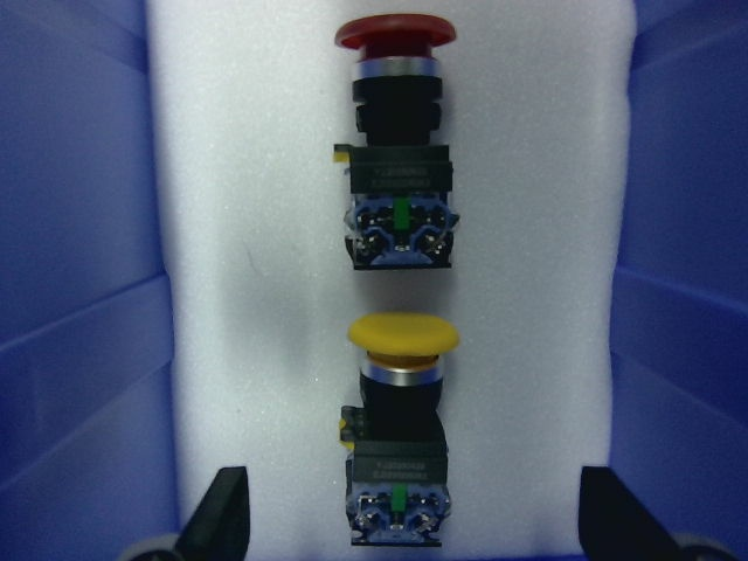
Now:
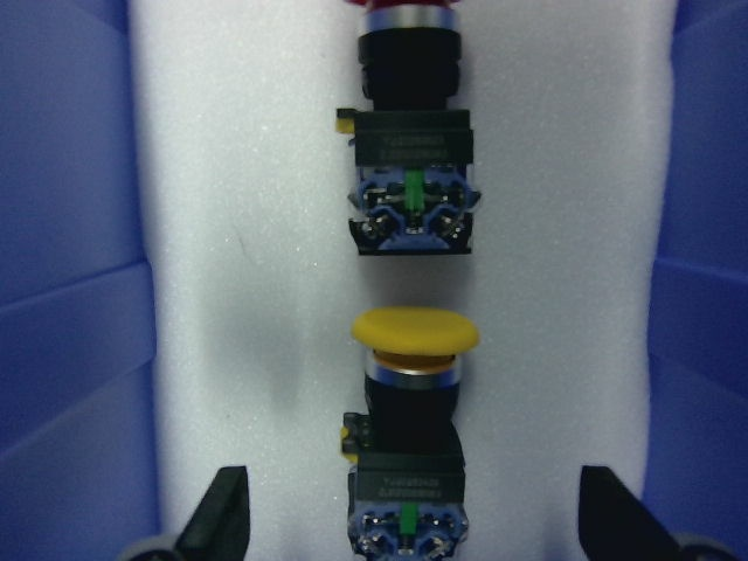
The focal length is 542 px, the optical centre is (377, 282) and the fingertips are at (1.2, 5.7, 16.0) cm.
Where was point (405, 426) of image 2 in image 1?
[395, 417]
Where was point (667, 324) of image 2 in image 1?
[626, 326]
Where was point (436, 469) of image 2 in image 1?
[422, 454]
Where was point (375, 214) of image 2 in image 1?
[368, 234]
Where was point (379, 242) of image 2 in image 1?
[371, 258]
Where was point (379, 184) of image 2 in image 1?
[371, 208]
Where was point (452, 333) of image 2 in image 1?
[436, 336]
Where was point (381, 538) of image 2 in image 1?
[375, 515]
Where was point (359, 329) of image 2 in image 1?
[354, 332]
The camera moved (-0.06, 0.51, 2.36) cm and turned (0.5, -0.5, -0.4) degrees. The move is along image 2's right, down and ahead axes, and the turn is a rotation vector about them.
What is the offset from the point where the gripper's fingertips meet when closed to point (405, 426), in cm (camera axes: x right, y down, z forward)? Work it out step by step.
Same point in image 1: (395, 417)
Lens distortion: small
Corrected for the turn = (395, 417) rotated by (-0.5, 0.5, 0.4) degrees = (399, 422)
Parallax in x = 399 - 405 = -6 px, too small to triangulate
Depth by eye ~ 16.1 cm
Right of the camera = (x - centre x) * depth / focal length = (405 - 377) * 16.1 / 542 = 0.8 cm
Down from the camera = (y - centre y) * depth / focal length = (426 - 282) * 16.1 / 542 = 4.3 cm
From the fingertips = (right, down, depth) - fingertips = (0.8, 4.3, 16.1) - (1.2, 5.7, 16.0) = (-0.4, -1.4, 0.1) cm
Between the fingers? maybe
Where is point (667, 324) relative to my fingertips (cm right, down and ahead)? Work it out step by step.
Same point in image 1: (626, 326)
Lens distortion: small
Corrected for the turn = (626, 326) rotated by (-0.5, 0.5, 0.4) degrees = (632, 333)
Parallax in x = 632 - 667 = -35 px
Pixels from centre = 632 - 377 = 255 px
Depth = (focal length * move right - pixels from centre * move ahead) / parallax = (542 * (-0.06) - 255 * 2.36) / (-35) = (-32.52 - 601.8) / (-35) = -634.32 / (-35) = 18.1 cm
Right of the camera = (x - centre x) * depth / focal length = (667 - 377) * 18.1 / 542 = 9.7 cm
Down from the camera = (y - centre y) * depth / focal length = (324 - 282) * 18.1 / 542 = 1.4 cm
From the fingertips = (right, down, depth) - fingertips = (9.7, 1.4, 18.1) - (1.2, 5.7, 16.0) = (8.5, -4.3, 2.1) cm
Between the fingers? no
